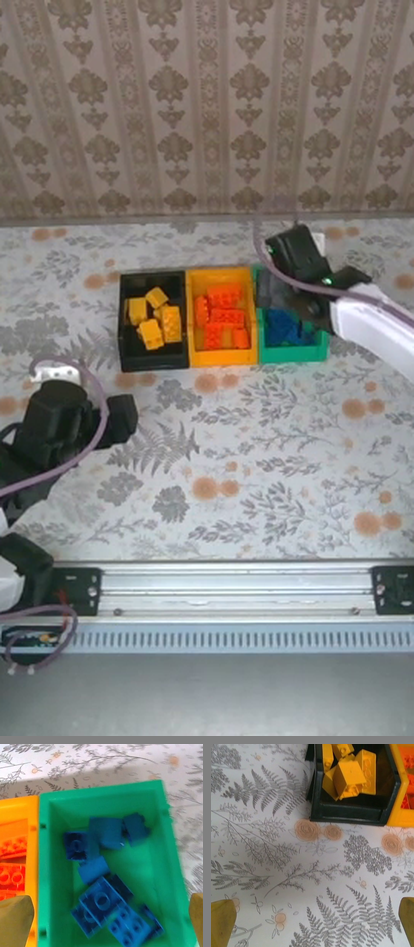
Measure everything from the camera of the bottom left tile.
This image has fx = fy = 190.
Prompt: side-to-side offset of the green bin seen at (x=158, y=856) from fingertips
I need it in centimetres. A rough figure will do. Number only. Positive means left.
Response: -5

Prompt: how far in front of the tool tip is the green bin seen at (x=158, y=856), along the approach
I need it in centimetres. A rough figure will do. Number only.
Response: 9

